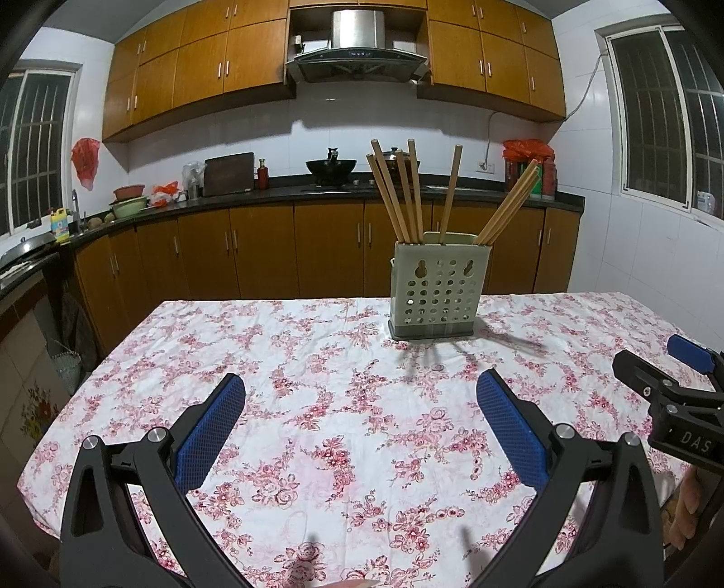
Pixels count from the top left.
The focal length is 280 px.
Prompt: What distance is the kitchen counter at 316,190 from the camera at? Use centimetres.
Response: About 148.2 centimetres

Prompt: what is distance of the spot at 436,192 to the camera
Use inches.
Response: About 59.3 inches

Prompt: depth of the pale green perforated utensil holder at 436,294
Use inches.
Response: About 14.8 inches

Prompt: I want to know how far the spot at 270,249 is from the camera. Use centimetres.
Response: About 151.3 centimetres

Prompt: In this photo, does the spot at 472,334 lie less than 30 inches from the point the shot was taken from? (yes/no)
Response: Yes

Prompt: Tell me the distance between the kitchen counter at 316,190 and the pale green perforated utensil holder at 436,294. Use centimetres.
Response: About 129.9 centimetres

